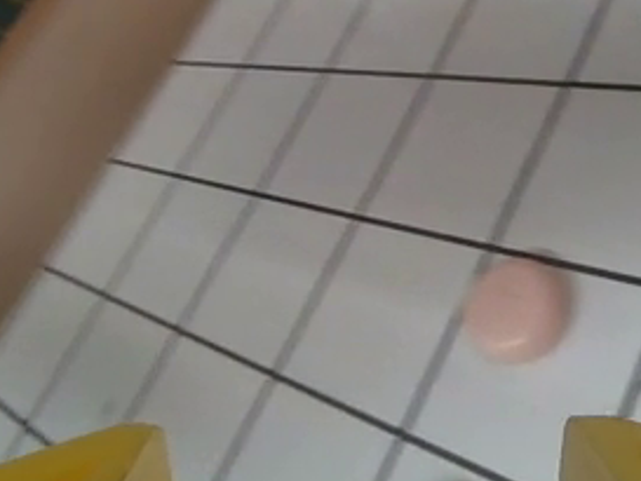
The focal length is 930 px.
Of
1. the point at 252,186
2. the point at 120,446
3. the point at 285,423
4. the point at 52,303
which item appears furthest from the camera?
the point at 52,303

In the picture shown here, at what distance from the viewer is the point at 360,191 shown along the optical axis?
552mm

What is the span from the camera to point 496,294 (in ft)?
1.40

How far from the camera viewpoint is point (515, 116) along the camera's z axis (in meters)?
0.50

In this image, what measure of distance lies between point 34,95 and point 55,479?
2.463ft

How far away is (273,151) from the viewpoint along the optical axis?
63.1cm

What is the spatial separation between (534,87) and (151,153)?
0.34 m

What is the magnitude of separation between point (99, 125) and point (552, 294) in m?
0.52

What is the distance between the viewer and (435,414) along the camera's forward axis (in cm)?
43.9

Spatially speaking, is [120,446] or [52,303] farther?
[52,303]

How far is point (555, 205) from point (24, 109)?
49.9 cm

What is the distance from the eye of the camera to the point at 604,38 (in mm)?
483

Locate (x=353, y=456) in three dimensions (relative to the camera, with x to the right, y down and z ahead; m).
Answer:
(0.016, 0.102, 0.459)

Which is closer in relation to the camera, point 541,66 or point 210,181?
point 541,66

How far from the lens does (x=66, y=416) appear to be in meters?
0.63

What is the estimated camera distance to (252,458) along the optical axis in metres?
0.50

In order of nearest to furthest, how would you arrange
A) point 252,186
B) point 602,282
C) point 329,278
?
point 602,282 → point 329,278 → point 252,186

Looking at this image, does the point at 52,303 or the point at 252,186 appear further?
the point at 52,303

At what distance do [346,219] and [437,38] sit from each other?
0.13m

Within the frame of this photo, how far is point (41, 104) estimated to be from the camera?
0.79 m

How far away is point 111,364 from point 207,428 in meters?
0.12

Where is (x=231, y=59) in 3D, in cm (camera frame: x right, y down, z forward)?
(-7.1, -14.4, 73.0)

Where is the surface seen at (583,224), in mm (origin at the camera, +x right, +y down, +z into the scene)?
(124, -8, 436)
